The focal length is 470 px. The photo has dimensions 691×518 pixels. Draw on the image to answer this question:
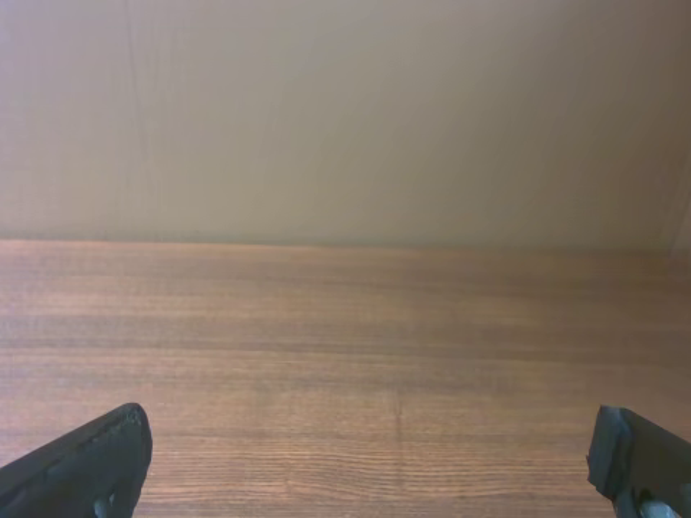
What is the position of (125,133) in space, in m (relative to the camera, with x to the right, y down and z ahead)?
(-0.265, -0.153, 0.583)

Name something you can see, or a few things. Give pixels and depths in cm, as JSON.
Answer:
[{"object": "wall", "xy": [354, 117], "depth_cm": 57.5}]

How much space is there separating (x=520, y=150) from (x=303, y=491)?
19.16 inches

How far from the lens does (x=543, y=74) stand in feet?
1.81

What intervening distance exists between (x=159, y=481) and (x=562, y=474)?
10.28 inches

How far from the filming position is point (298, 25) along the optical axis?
0.53 meters

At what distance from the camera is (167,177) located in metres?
0.61

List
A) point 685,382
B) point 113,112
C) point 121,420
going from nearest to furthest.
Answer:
point 121,420 → point 685,382 → point 113,112

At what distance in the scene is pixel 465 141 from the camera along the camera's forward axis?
0.59m

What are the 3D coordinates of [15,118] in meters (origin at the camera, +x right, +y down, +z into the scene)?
(-0.389, -0.166, 0.576)

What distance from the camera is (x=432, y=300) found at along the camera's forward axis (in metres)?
0.51

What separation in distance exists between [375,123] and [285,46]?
135 mm

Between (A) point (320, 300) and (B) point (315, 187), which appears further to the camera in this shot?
(B) point (315, 187)

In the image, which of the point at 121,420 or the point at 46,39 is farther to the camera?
the point at 46,39

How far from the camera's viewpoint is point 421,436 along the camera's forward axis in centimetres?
33.1

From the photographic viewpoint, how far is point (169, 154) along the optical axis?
594 millimetres

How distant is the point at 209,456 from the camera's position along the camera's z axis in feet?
1.04

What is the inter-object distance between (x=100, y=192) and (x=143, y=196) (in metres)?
0.05
